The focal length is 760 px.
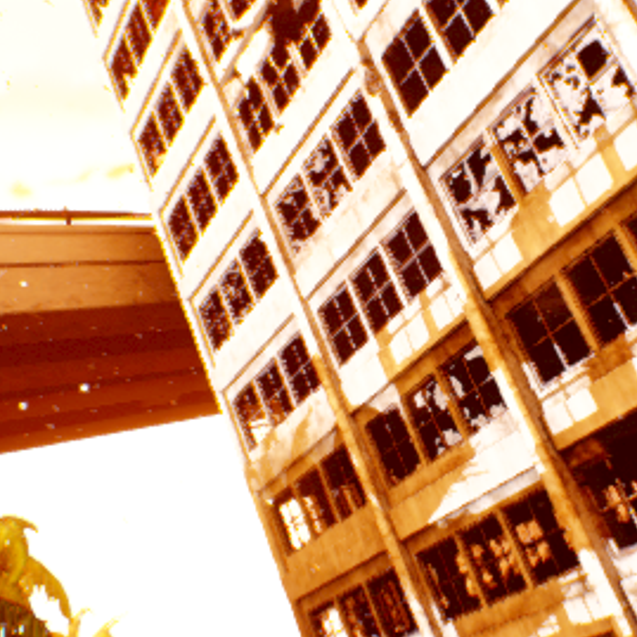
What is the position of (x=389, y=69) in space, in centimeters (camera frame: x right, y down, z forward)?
(153, -499, 1544)

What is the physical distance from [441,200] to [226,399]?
10.0m

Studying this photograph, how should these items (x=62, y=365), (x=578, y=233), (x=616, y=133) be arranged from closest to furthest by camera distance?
(x=616, y=133)
(x=578, y=233)
(x=62, y=365)

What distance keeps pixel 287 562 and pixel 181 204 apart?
1065cm

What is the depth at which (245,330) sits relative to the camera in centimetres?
2089

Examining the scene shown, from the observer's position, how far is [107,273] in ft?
85.4

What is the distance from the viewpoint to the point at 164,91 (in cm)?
2355

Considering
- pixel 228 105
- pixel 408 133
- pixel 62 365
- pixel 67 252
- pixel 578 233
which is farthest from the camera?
pixel 62 365

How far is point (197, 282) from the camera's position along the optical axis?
74.0 feet

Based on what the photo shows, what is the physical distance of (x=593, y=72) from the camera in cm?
1401

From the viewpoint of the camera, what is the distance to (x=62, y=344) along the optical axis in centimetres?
2822

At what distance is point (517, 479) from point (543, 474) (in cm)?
95

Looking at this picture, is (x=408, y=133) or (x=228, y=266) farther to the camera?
(x=228, y=266)

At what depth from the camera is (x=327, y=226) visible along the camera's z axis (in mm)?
17484

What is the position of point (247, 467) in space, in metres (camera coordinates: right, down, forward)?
(-1.75, 4.08, 21.21)

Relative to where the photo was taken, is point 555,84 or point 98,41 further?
point 98,41

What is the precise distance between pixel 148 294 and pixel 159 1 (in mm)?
8955

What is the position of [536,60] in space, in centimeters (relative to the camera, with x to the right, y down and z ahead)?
(367, -431, 1232)

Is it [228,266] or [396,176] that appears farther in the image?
[228,266]

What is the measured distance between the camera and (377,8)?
50.8ft

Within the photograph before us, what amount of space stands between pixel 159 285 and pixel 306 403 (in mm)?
9889

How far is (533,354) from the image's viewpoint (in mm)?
13504

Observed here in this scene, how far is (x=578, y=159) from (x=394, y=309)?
1038cm
